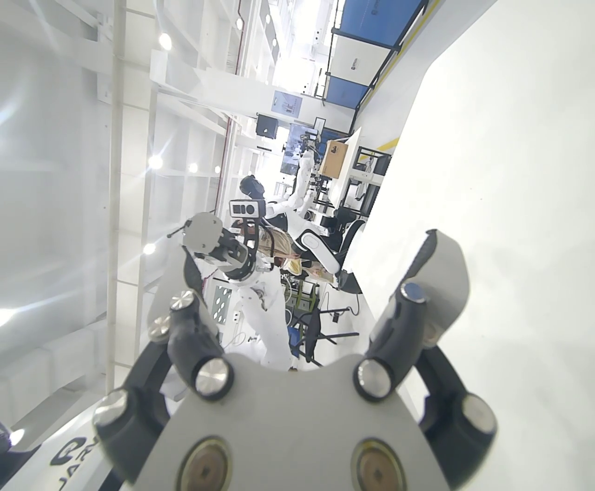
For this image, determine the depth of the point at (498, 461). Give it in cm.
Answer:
Estimated at 17.0 centimeters.
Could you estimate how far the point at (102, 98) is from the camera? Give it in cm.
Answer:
295.4 centimeters or so.
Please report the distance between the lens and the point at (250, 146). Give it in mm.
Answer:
That's 5295 millimeters.
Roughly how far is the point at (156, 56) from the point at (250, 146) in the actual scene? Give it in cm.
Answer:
About 247.6 centimeters.
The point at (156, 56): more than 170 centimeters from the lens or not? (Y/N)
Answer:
Y
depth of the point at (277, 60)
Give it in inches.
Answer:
189.4 inches from the camera.
